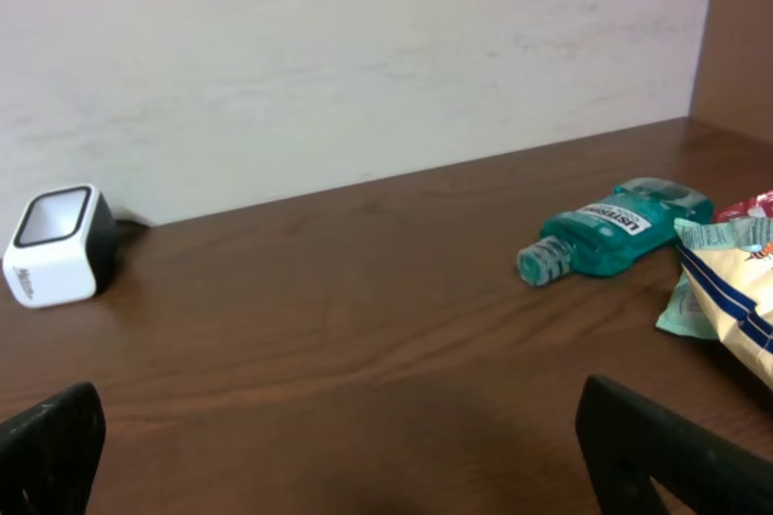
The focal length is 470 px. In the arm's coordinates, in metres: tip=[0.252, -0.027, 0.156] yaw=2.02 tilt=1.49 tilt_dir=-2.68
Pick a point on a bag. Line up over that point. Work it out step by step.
Bag: at (746, 293)
Going straight down, the gripper lands: below the image
Offset right in the image ≈ 0.197 m
Offset up in the image ≈ 0.133 m
Image right, in the arm's axes = (cos(yaw), sin(yaw)) = (cos(2.02), sin(2.02)) = (-0.434, 0.901)
Image up, in the arm's axes = (-sin(yaw), cos(yaw)) = (-0.901, -0.434)
Move = offset right · image right + offset up · image up = 0.197 · (-0.434, 0.901) + 0.133 · (-0.901, -0.434) = (-0.205, 0.120) m
Target = tip + move = (0.252, -0.027) + (-0.205, 0.120) = (0.047, 0.093) m
Length of the move = √((-0.205)² + 0.120²) = 0.238 m
Lined up to begin with (within 0.02 m)? 0.238 ≥ 0.02, so no
